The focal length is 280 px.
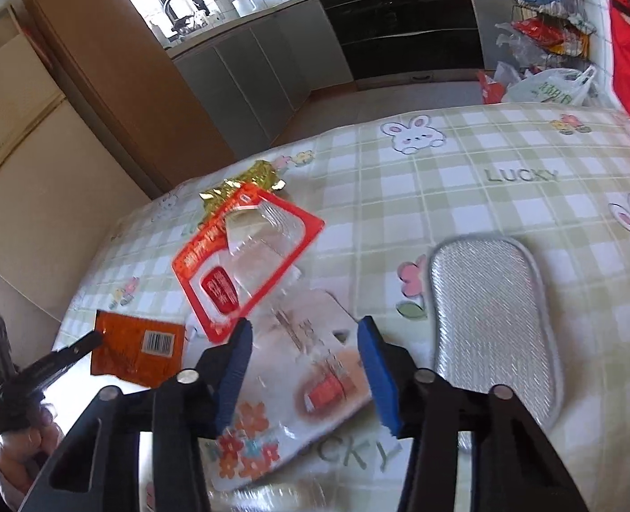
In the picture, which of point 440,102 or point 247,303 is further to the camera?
point 440,102

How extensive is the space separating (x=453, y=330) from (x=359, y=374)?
66mm

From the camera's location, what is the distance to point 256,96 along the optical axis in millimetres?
1235

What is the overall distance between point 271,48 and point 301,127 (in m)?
0.56

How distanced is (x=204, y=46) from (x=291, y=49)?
2.814 feet

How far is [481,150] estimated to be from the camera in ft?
0.87

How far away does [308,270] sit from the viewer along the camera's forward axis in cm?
25.5

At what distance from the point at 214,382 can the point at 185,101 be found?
38.56 inches

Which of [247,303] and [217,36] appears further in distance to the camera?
[217,36]

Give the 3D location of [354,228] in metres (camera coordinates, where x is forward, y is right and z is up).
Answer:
(0.266, 0.039, 0.027)

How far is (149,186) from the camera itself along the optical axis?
741mm

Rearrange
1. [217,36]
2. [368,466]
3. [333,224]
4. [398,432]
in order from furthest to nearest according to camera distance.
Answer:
[217,36] → [333,224] → [368,466] → [398,432]

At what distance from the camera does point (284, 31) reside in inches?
54.26

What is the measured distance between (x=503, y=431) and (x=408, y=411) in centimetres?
3.0

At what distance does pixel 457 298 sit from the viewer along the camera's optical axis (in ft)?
0.55

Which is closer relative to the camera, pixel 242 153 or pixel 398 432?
pixel 398 432

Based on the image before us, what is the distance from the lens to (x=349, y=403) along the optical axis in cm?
15.2

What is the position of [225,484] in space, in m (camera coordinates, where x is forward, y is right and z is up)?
(0.142, -0.064, -0.169)

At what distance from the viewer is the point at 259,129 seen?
4.207 feet

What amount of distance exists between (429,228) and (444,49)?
175.7 cm

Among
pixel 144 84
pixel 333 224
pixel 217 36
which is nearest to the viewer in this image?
pixel 333 224

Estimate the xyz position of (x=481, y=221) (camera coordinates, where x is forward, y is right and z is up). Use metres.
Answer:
(0.213, 0.150, 0.030)

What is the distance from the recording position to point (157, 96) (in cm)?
65.9
